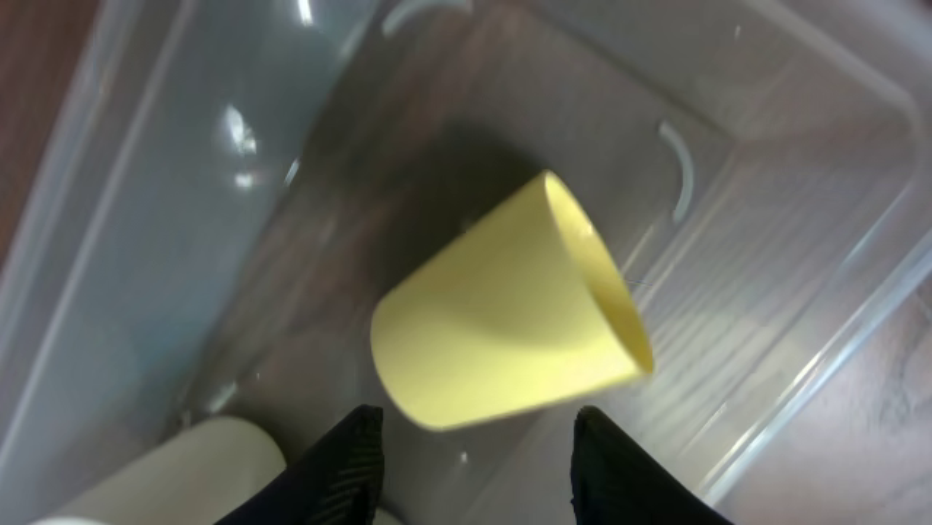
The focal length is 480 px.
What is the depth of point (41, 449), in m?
0.27
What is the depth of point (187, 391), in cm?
24.7
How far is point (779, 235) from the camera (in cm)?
19.3
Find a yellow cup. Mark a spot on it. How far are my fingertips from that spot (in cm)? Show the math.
Where the fingertips would meet: at (464, 431), depth ~ 9.5 cm
Yellow cup: at (510, 334), depth ~ 13.9 cm
Ahead = object depth - fingertip depth = 13.9 - 9.5 = 4.4 cm
Right of the fingertips ~ 1.3 cm
Down from the fingertips ~ -1.3 cm
Distance = sqrt(ahead**2 + right**2 + down**2) = sqrt(4.4**2 + 1.3**2 + (-1.3)**2) = 4.8 cm
